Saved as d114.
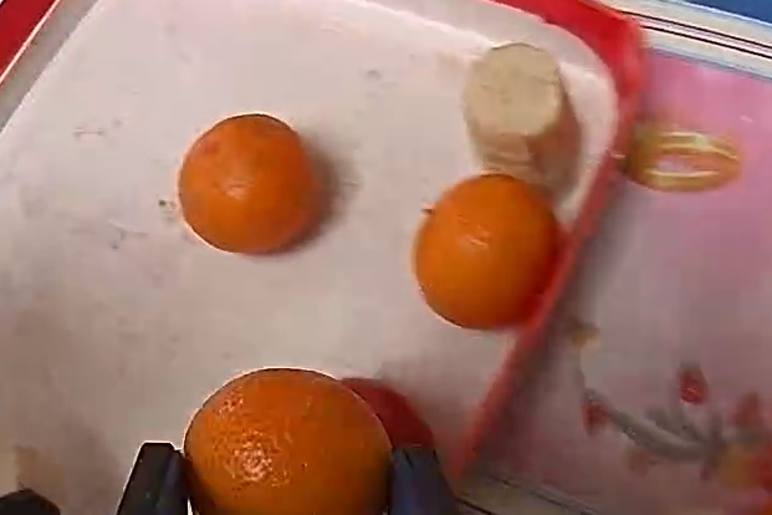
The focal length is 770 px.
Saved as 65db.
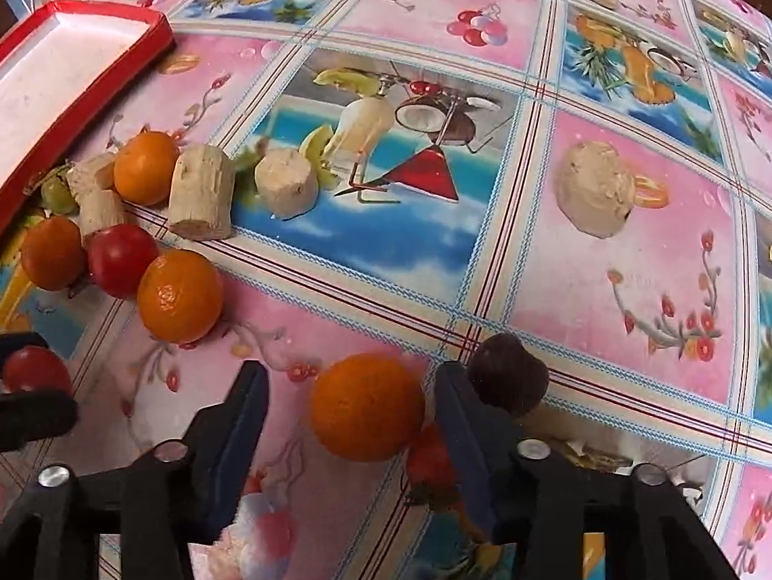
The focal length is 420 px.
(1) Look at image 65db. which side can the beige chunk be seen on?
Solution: Left.
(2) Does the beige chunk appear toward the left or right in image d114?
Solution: Right.
